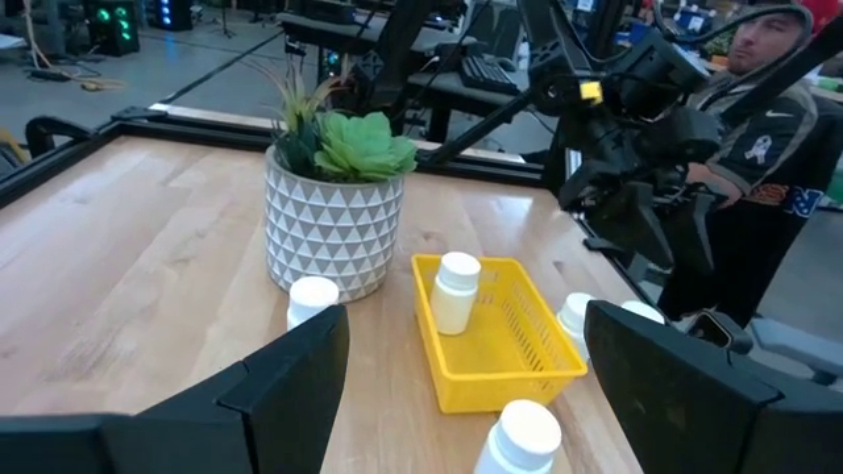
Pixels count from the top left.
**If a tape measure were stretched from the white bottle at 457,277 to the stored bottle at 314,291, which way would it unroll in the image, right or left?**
left

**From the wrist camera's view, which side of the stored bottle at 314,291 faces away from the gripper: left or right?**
left

